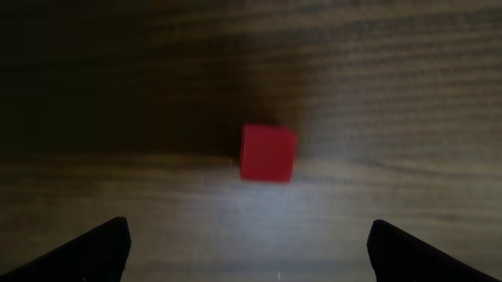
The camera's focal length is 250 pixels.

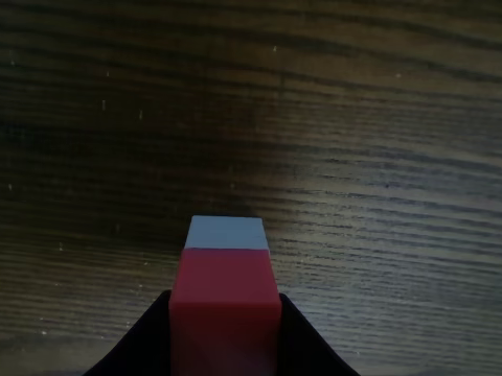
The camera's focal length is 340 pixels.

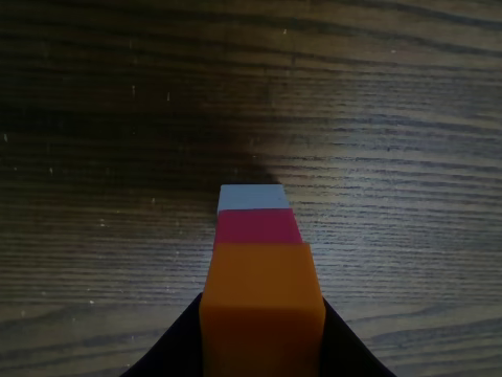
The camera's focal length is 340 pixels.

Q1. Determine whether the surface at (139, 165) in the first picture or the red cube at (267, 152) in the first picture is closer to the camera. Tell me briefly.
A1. The red cube at (267, 152) in the first picture is closer to the camera.

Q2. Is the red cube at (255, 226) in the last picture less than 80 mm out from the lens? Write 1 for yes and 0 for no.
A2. 0

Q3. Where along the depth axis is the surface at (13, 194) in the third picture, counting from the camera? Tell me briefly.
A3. 141 mm.

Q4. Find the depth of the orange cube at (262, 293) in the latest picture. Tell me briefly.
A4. About 78 mm.

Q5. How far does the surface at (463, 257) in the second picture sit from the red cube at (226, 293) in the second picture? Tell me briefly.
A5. Somewhere around 106 mm.

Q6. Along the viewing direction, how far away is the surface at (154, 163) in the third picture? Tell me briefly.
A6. Roughly 138 mm.

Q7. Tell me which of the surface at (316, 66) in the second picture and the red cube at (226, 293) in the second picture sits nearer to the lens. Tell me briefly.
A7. It looks like the red cube at (226, 293) in the second picture is nearer.

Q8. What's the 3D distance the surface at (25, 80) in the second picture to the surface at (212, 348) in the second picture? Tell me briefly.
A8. That's roughly 105 mm.

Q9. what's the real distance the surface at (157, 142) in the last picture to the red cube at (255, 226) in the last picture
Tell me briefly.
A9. About 57 mm apart.

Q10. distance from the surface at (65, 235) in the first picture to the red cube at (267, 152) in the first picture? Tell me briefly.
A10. Looks like 138 mm.

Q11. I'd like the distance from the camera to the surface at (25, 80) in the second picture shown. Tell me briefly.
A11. It's roughly 108 mm from the lens.

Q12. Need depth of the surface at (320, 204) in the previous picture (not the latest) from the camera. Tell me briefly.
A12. 128 mm from the camera.

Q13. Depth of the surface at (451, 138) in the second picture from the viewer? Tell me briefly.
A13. 124 mm from the camera.

